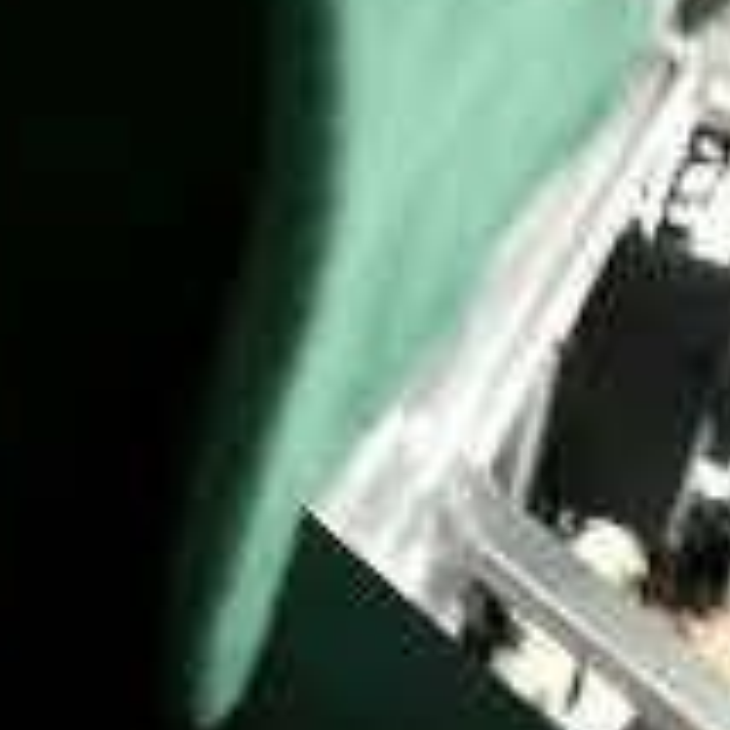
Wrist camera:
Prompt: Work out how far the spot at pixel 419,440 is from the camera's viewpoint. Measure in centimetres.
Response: 64.7

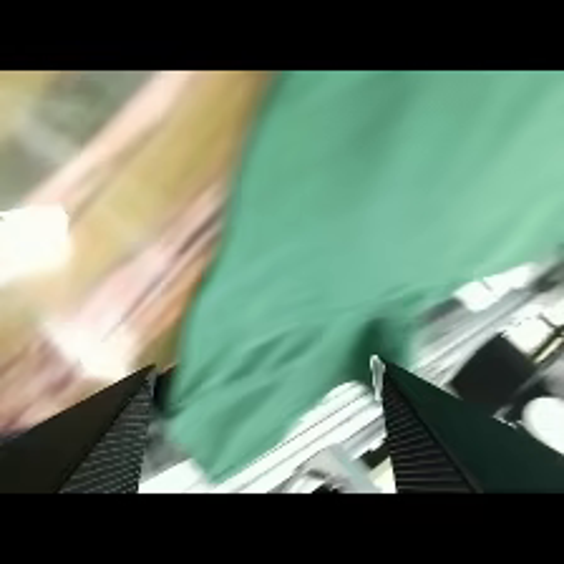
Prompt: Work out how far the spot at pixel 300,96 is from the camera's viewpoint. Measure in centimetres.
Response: 23.8

